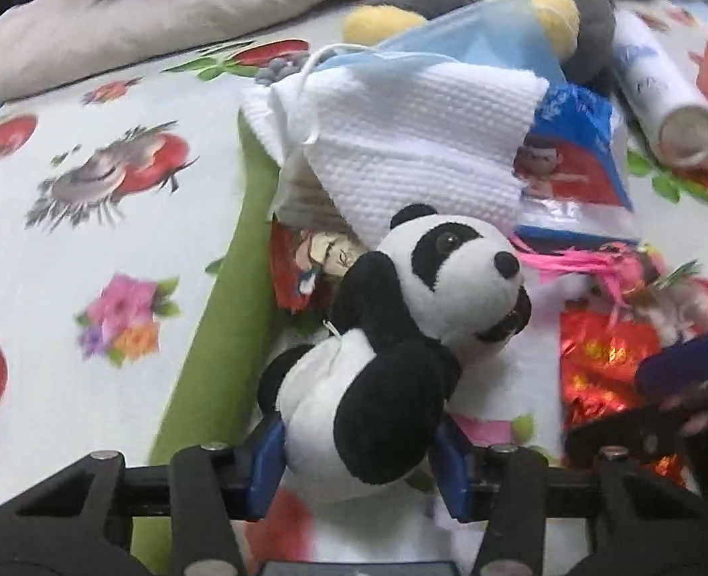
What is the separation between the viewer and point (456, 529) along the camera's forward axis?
0.529 ft

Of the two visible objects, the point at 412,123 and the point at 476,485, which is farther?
the point at 412,123

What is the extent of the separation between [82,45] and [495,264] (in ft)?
1.550

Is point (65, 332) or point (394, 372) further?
point (65, 332)

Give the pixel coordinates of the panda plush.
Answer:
[415,330]

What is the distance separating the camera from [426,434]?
12.5 centimetres

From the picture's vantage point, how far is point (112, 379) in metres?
0.207

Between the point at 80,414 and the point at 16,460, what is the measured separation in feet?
0.129

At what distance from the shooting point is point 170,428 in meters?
0.166

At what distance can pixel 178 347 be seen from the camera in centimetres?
21.9

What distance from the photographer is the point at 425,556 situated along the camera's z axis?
15.5cm

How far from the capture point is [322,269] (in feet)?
0.679

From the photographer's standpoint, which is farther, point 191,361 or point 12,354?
point 12,354

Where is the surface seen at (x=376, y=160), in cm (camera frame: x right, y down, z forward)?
(0.9, -5.1, 19.8)

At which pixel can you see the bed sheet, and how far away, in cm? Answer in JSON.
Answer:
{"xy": [47, 263], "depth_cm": 25.3}

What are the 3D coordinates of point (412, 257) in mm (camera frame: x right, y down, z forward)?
(18, -9, 155)

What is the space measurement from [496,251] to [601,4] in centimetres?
25.7

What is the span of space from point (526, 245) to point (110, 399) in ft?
0.669

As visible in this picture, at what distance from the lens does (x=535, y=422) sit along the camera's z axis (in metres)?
0.188
